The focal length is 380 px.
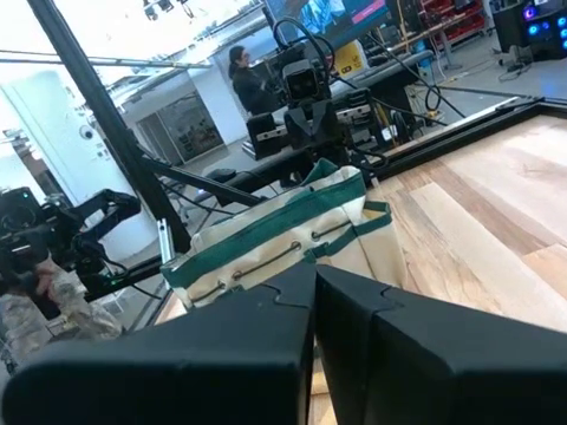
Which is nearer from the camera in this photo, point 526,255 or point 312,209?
point 312,209

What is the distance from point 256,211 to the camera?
0.329 metres

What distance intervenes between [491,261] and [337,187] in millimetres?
190

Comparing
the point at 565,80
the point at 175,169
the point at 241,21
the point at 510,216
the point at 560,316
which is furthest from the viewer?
the point at 241,21

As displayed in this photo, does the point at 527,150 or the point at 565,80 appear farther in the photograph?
the point at 565,80

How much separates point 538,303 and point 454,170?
1.185 feet

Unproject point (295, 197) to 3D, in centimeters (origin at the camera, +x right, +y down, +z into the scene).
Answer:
(1.0, -1.2, 31.9)

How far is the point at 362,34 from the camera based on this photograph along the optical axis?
102.6 centimetres

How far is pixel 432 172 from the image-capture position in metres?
0.670

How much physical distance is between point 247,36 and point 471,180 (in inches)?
201.13

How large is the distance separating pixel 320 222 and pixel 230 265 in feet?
0.268

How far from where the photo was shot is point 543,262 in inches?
13.89

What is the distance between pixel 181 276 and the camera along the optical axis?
315 millimetres

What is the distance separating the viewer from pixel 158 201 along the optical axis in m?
0.781

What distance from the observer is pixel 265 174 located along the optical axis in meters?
1.077

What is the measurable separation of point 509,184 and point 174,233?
2.003 feet

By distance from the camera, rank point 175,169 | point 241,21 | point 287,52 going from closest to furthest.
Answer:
1. point 287,52
2. point 175,169
3. point 241,21

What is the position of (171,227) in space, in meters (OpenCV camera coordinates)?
(-0.234, 0.031, 0.798)

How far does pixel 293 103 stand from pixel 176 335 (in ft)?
1.719

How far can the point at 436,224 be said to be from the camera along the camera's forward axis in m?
0.500

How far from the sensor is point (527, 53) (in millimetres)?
4423

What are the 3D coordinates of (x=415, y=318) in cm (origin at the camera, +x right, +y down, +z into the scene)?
(2.1, 1.7, 6.2)
